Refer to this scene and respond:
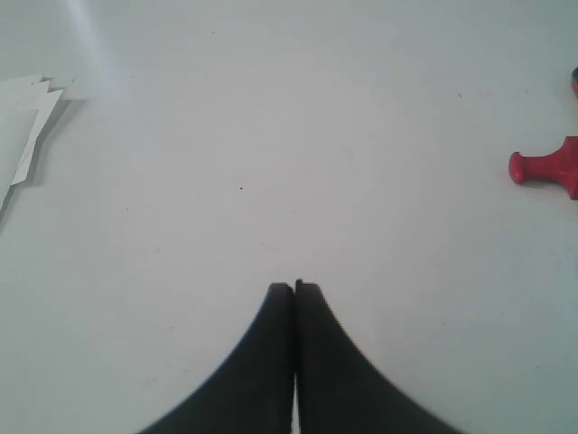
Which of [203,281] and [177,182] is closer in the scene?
[203,281]

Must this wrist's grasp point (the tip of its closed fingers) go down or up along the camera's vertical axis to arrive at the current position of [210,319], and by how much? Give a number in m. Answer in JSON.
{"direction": "down", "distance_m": 0.036}

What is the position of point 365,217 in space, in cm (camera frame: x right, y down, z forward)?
(5.1, 1.3, 29.2)

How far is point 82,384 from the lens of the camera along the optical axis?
9.00 inches

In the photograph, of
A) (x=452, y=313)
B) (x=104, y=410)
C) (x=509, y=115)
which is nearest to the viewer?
(x=104, y=410)

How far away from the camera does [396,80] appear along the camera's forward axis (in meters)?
0.411

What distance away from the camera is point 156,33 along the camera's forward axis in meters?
0.514

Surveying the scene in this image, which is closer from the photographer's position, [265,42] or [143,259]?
[143,259]

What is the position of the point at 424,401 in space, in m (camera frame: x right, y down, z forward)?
(0.064, 0.096, 0.211)

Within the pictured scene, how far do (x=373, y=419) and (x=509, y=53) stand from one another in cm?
45.5

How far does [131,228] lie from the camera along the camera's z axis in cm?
29.9

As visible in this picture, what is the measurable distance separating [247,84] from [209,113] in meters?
0.055

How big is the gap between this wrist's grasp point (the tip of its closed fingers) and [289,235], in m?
0.166

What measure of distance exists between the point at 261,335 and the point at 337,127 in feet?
0.963

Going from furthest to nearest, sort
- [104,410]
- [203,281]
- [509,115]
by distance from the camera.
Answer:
[509,115], [203,281], [104,410]

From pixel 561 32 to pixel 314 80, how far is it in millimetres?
266

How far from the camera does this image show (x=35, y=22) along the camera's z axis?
55.6cm

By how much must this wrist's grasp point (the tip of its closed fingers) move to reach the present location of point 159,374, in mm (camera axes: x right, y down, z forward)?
(-67, 59, 109)

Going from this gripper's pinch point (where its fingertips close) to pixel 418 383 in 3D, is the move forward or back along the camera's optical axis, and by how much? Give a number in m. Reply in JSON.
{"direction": "forward", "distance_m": 0.097}

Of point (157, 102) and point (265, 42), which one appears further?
point (265, 42)

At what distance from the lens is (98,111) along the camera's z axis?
0.401 metres

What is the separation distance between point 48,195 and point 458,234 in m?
0.286

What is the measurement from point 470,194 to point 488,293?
78mm

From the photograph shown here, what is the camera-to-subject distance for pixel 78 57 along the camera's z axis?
480mm

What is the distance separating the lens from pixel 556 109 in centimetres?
36.2

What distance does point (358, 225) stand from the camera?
0.288 metres

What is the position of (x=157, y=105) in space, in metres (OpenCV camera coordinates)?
(-0.117, -0.083, 0.403)
